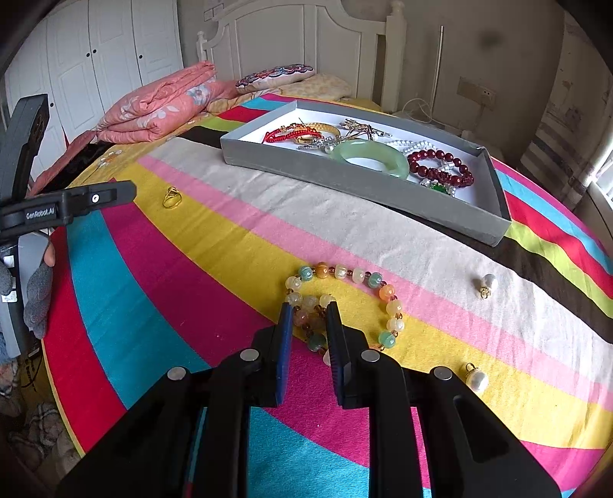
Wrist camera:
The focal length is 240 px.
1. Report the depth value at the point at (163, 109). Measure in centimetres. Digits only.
75.3
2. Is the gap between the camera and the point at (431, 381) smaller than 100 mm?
yep
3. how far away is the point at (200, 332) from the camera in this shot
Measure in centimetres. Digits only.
12.4
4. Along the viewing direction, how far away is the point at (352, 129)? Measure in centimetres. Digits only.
28.2
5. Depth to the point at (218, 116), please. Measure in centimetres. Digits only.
37.5
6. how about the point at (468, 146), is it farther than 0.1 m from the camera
yep
